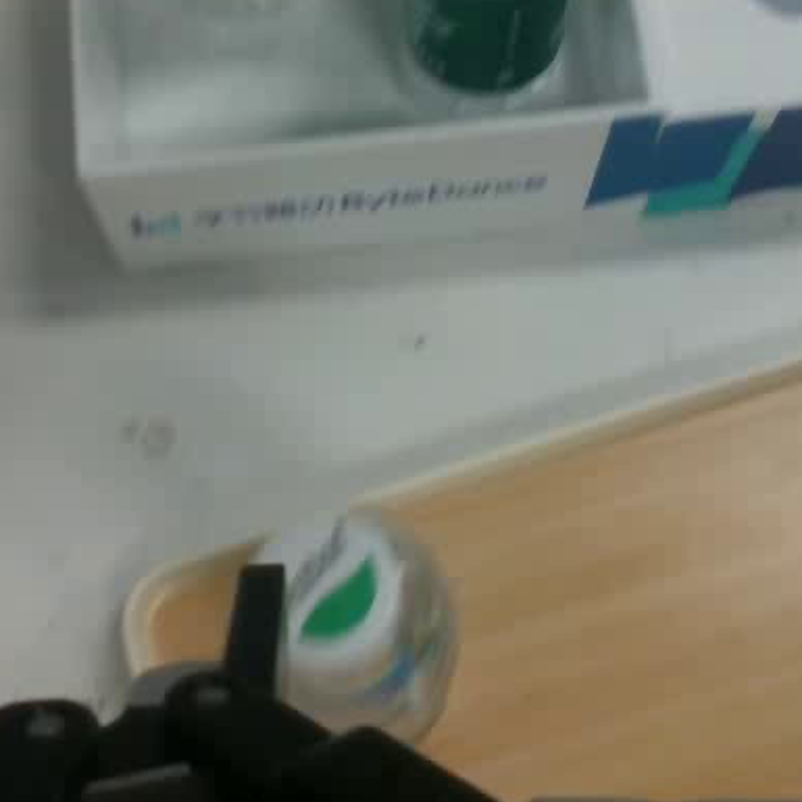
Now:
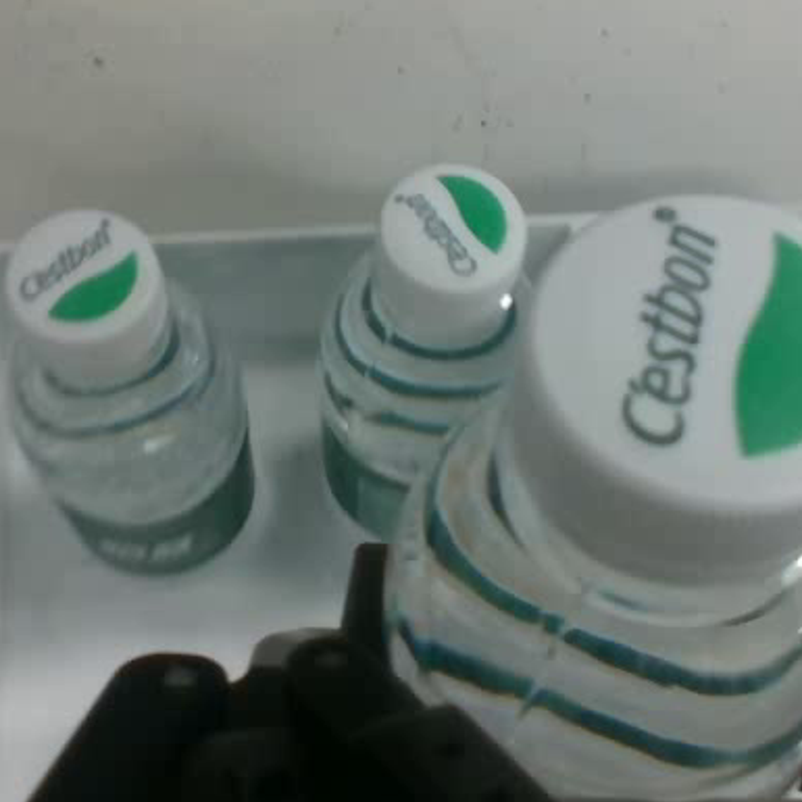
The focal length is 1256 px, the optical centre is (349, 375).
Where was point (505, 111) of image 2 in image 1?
out of view
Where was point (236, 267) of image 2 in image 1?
out of view
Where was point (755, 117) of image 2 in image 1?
out of view
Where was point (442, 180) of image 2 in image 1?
out of view
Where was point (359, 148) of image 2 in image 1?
out of view
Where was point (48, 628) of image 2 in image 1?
[159, 60]
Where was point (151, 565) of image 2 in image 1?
out of view
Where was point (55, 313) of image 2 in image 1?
out of view
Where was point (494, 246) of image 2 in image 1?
out of view
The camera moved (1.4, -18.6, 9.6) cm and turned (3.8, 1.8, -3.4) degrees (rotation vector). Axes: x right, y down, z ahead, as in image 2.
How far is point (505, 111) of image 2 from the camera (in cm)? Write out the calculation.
Match in image 1: out of view, so can't triangulate
Depth by eye ~ 50.6 cm
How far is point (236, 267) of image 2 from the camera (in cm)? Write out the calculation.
Match in image 1: out of view, so can't triangulate
Depth by eye ~ 41.8 cm
